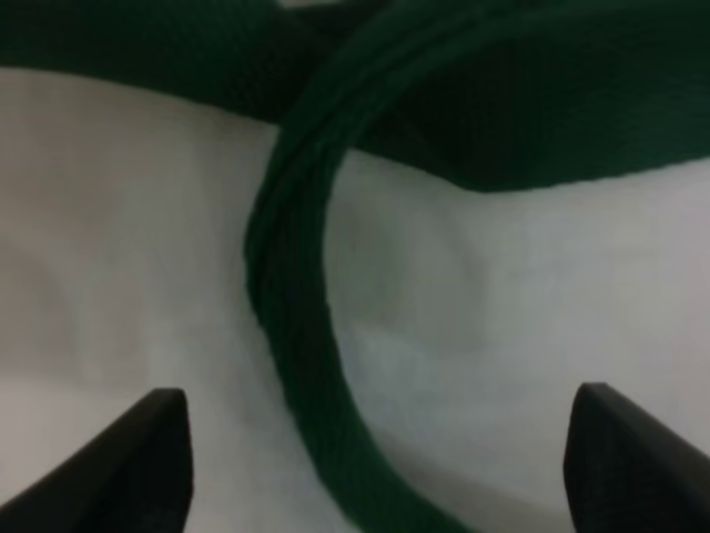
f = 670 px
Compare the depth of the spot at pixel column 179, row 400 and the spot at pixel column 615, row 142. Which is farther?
spot at pixel column 615, row 142
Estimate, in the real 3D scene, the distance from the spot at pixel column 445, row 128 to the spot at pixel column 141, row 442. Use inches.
3.7
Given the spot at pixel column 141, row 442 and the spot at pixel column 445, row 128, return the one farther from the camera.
spot at pixel column 445, row 128
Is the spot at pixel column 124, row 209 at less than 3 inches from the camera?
No
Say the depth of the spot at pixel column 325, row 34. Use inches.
5.7
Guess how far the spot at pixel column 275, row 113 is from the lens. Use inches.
5.9
